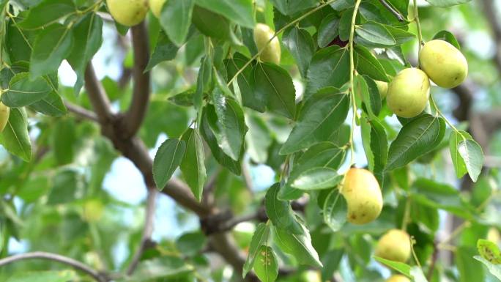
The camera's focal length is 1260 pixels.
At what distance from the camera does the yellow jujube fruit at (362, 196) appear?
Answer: 77.6 cm or so.
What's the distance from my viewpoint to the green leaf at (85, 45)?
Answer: 79.5 cm.
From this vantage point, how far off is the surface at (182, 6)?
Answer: Somewhere near 72.3 cm.
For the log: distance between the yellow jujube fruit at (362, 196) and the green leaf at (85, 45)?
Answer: Straight line: 19.9 cm.
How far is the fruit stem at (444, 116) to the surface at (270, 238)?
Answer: Roughly 14.3 cm in a straight line.
